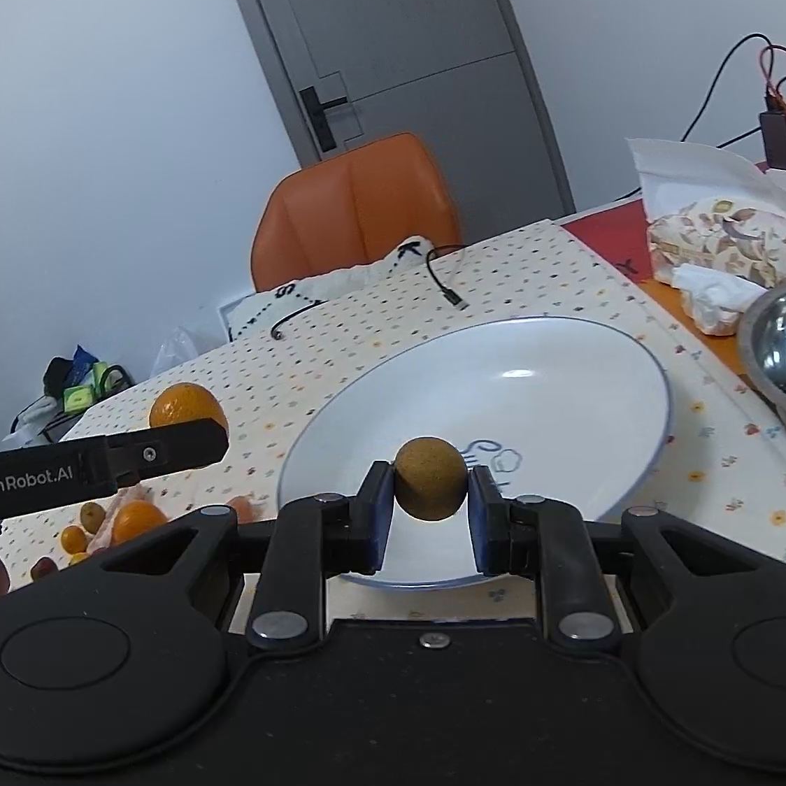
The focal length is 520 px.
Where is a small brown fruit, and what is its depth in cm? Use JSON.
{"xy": [431, 478], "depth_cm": 12.8}
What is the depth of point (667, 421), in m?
0.207
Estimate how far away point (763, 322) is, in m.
0.232
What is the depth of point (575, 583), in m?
0.067
